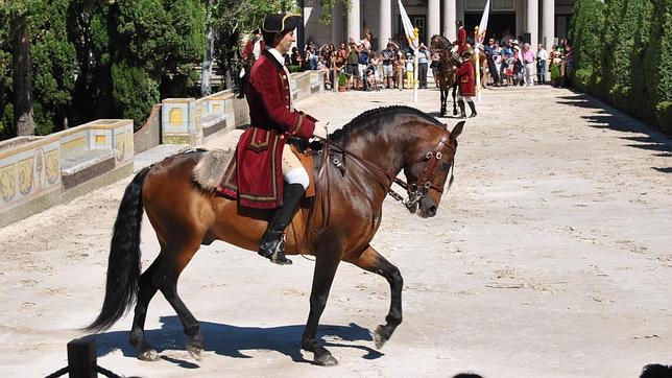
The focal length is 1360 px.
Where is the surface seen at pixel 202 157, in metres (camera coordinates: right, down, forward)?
(-1.01, -0.24, 10.30)

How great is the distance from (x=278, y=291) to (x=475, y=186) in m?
8.53

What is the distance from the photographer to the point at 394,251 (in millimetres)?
15328

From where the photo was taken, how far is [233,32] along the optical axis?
3944cm

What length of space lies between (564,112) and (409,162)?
2505cm

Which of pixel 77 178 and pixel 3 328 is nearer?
pixel 3 328

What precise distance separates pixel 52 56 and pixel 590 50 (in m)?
20.3

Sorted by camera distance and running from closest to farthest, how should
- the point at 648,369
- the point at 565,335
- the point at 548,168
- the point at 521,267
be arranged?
the point at 648,369 → the point at 565,335 → the point at 521,267 → the point at 548,168

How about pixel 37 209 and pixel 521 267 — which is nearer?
pixel 521 267

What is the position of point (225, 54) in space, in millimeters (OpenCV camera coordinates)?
(-3341, -4069, 41188)

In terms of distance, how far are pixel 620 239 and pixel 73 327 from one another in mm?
7087

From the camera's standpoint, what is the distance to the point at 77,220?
58.7 feet

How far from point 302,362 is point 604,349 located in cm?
239

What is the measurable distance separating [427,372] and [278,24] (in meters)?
2.79

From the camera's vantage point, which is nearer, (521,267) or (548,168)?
(521,267)

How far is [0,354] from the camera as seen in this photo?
1052 cm

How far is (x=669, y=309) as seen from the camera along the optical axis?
12031mm

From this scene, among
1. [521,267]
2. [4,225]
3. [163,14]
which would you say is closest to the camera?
[521,267]

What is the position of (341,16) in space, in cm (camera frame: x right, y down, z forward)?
(27, -814, 6397)

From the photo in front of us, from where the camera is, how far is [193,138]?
26.8 meters

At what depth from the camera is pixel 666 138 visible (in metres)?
27.9

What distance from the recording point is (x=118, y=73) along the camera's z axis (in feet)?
95.7

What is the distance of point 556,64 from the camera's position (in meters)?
46.2
